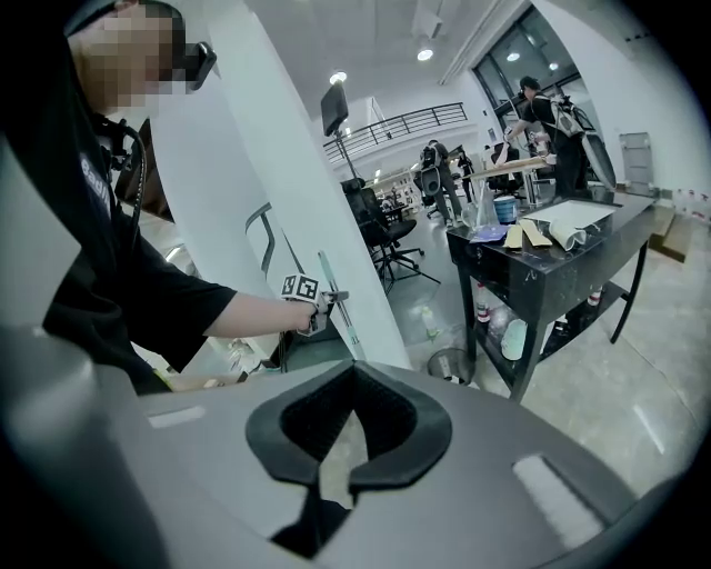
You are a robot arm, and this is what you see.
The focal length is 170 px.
### Tell me whether the pillar seen at [289, 201] is closer to the camera than the spot at pixel [484, 290]. True or false?
true

### Tell me whether the spot at pixel [348, 277] is closer to the camera than the spot at pixel [444, 207]. True or false?
true

### Tell me whether the spot at pixel [481, 201] is closer to the camera than the spot at pixel [334, 150]. True or false?
true

### Estimate how far from the lens the spot at pixel [490, 242] is.
39.7 centimeters

### What is the depth value of the spot at pixel [304, 213]?
48.2 centimeters

